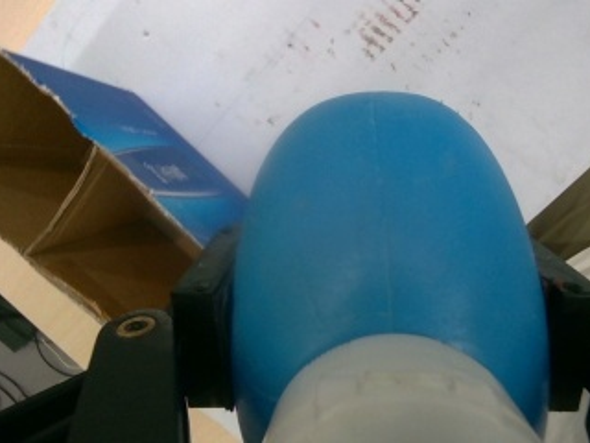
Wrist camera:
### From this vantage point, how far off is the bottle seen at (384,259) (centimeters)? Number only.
7.0

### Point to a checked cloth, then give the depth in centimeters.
No checked cloth in this image.

